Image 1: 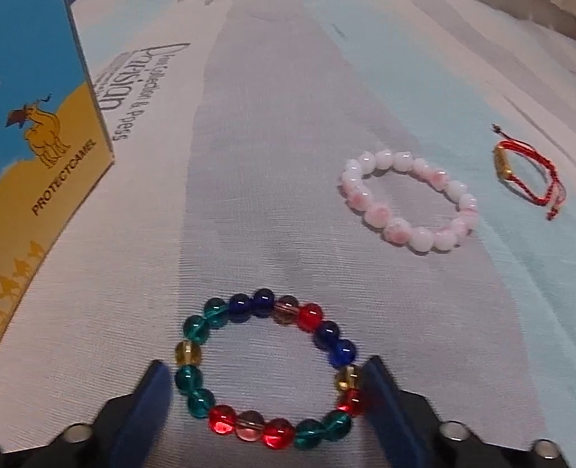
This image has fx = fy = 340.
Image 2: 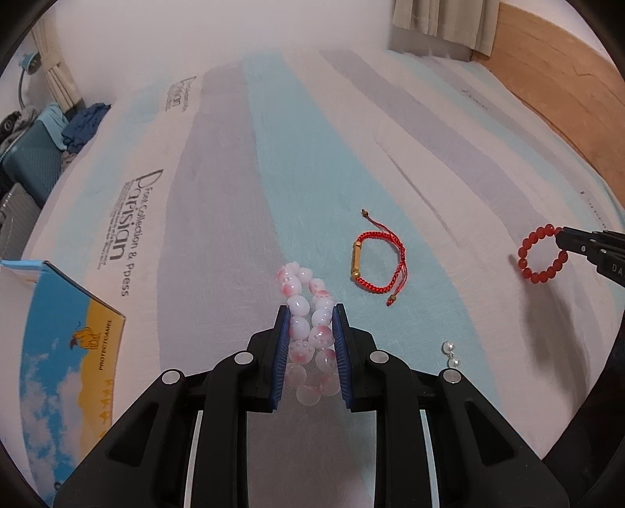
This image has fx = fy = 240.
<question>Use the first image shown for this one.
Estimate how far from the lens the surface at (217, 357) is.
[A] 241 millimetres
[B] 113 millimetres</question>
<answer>[B]</answer>
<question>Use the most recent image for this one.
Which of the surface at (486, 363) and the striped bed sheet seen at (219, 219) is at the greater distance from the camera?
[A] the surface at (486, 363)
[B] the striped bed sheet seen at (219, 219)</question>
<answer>[B]</answer>
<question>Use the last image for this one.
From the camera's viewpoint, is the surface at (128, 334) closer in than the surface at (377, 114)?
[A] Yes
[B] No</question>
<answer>[A]</answer>
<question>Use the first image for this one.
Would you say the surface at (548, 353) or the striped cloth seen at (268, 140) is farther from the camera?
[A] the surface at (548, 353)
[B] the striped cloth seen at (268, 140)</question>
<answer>[B]</answer>
